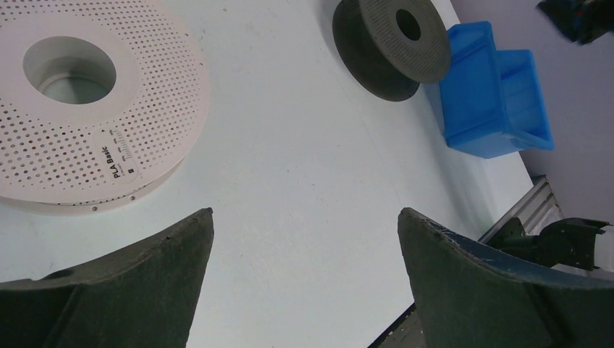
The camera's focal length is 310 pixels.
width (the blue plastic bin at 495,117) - 0.170 metres
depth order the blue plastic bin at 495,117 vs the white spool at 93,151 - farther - the blue plastic bin
